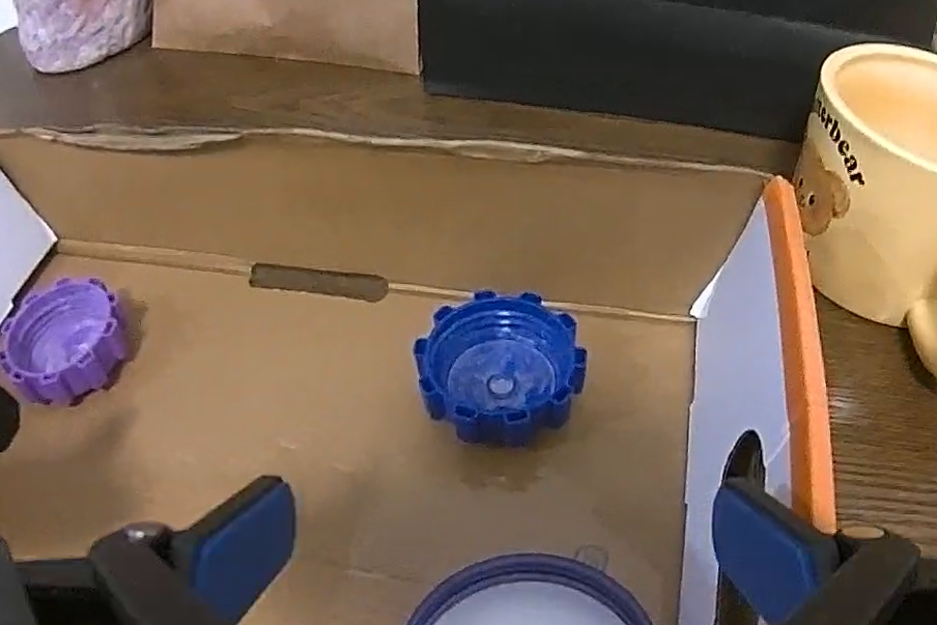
- If someone named the wrong side of the round blue-rimmed plastic lid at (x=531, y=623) for the purple cap at (x=64, y=347) from the camera's view, which side would a correction say: left or right?
- left
- If the round blue-rimmed plastic lid were turned to face the purple cap at (x=64, y=347), would it be facing to the left or right in the photo?
- left
